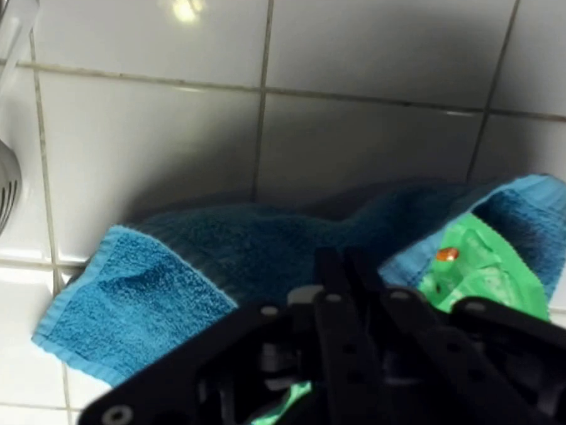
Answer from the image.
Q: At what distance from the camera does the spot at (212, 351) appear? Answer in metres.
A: The range from the camera to the spot at (212, 351) is 0.102 m.
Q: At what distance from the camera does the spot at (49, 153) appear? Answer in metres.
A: The range from the camera to the spot at (49, 153) is 0.236 m.
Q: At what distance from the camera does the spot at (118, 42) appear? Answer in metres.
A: The range from the camera to the spot at (118, 42) is 0.217 m.
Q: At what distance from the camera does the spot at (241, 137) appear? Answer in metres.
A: The range from the camera to the spot at (241, 137) is 0.236 m.
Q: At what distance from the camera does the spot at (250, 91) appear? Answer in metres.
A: The range from the camera to the spot at (250, 91) is 0.227 m.
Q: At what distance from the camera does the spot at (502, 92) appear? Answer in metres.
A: The range from the camera to the spot at (502, 92) is 0.231 m.
